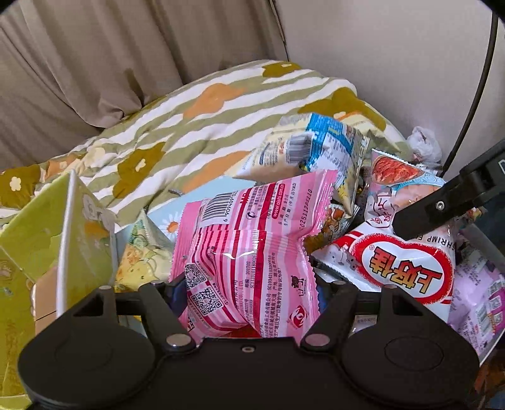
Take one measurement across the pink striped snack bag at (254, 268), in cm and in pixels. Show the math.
Real size ≈ 7.7 cm
Endpoints: (254, 186), (254, 330)
Size in pixels = 330 - 186 = 144 px
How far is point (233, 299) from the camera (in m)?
0.11
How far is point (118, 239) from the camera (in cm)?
32.9
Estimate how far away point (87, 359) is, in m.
0.04
